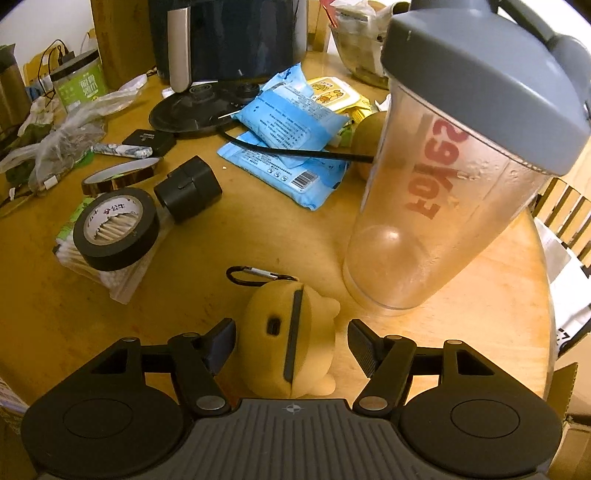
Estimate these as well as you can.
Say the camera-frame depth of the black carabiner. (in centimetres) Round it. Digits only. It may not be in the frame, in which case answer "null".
20
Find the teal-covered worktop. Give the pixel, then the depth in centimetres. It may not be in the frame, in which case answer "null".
null
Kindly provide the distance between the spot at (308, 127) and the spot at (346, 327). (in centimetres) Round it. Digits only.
18
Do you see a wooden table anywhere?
Yes.
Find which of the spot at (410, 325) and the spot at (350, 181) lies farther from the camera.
spot at (350, 181)
